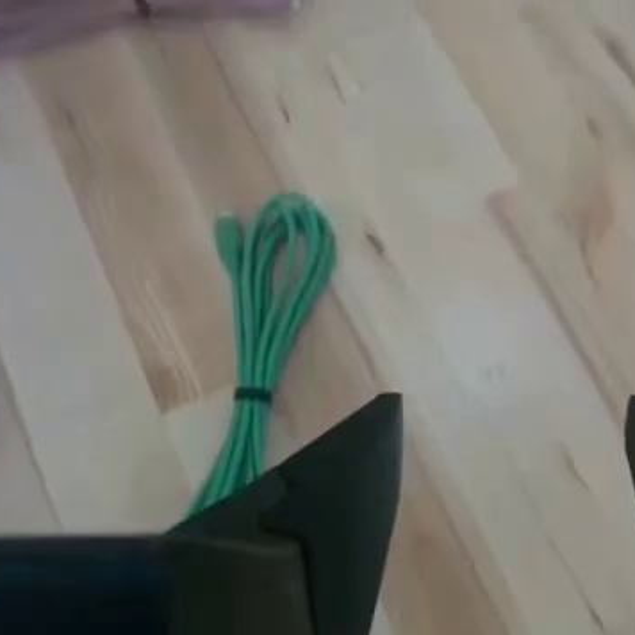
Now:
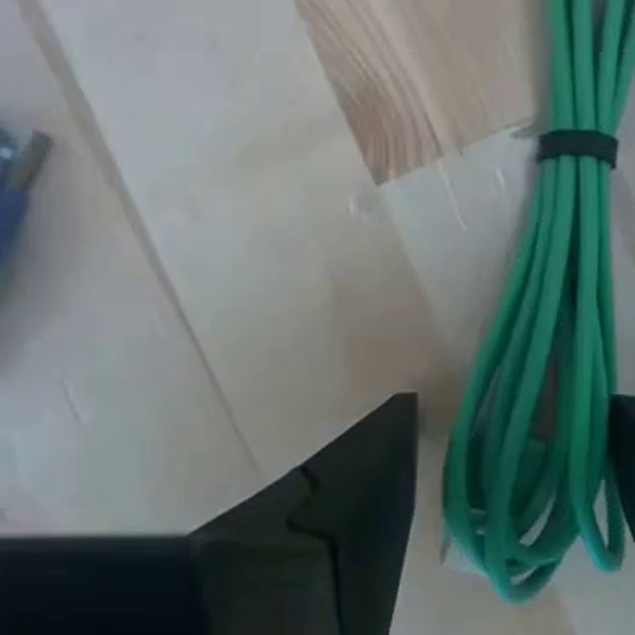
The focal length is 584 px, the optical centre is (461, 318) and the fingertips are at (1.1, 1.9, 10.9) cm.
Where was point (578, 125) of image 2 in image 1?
[254, 384]
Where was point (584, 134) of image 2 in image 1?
[254, 388]
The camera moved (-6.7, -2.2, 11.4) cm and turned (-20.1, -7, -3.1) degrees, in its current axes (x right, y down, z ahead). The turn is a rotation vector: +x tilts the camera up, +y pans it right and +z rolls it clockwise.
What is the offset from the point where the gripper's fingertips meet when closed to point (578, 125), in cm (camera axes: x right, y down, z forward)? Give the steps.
Same point in image 1: (254, 384)
Lens distortion: small
Corrected for the turn = (254, 384) rotated by (20.1, 7, 3.1) degrees = (330, 168)
Parallax in x = 330 - 578 = -248 px
Pixels from centre = 330 - 461 = -131 px
Depth = (focal length * move right - pixels from centre * move ahead) / parallax = (584 * (-6.7) - (-131) * 11.4) / (-248) = (-3912.8 - (-1493.4)) / (-248) = -2419.4 / (-248) = 9.8 cm
Right of the camera = (x - centre x) * depth / focal length = (578 - 461) * 9.8 / 584 = 2.0 cm
Down from the camera = (y - centre y) * depth / focal length = (125 - 318) * 9.8 / 584 = -3.2 cm
From the fingertips = (right, down, depth) - fingertips = (2.0, -3.2, 9.8) - (1.1, 1.9, 10.9) = (0.9, -5.1, -1.1) cm
If I closed now, would that point be between the fingertips? no
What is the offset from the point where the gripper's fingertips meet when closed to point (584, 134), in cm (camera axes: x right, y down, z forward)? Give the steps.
Same point in image 1: (254, 388)
Lens distortion: small
Corrected for the turn = (254, 388) rotated by (20.1, 7, 3.1) degrees = (330, 172)
Parallax in x = 330 - 584 = -254 px
Pixels from centre = 330 - 461 = -131 px
Depth = (focal length * move right - pixels from centre * move ahead) / parallax = (584 * (-6.7) - (-131) * 11.4) / (-254) = (-3912.8 - (-1493.4)) / (-254) = -2419.4 / (-254) = 9.5 cm
Right of the camera = (x - centre x) * depth / focal length = (584 - 461) * 9.5 / 584 = 2.0 cm
Down from the camera = (y - centre y) * depth / focal length = (134 - 318) * 9.5 / 584 = -3.0 cm
From the fingertips = (right, down, depth) - fingertips = (2.0, -3.0, 9.5) - (1.1, 1.9, 10.9) = (0.9, -4.9, -1.4) cm
If I closed now, would that point be between the fingertips? no
